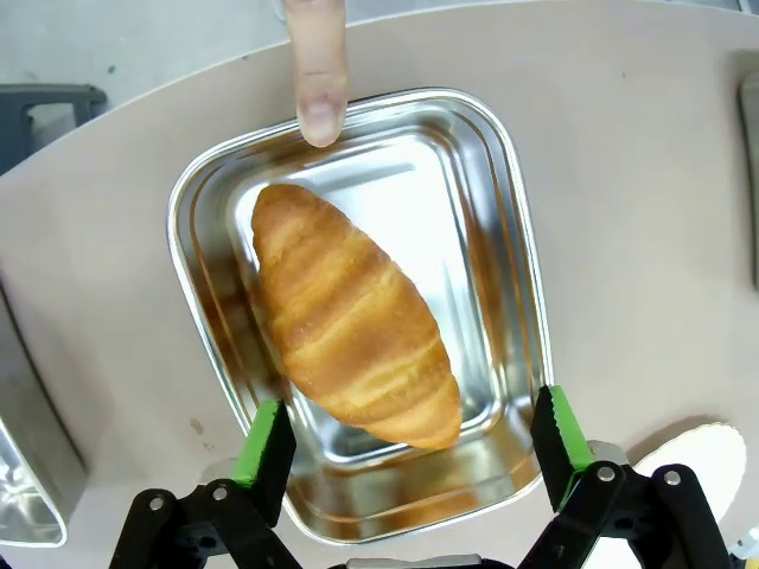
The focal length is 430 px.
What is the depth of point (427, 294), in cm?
21.0
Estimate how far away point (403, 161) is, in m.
0.19
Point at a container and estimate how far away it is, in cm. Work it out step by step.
Position in the image: (512, 237)
Endpoints: (214, 368), (539, 272)
Size in the image = √((539 - 214)² + (368 - 272)²) = 339 px
Actual size ≈ 13.0 cm
Depth = focal length × actual size / size in the image = 430 × 13.0 / 339 = 16.5 cm
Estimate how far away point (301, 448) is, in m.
0.21
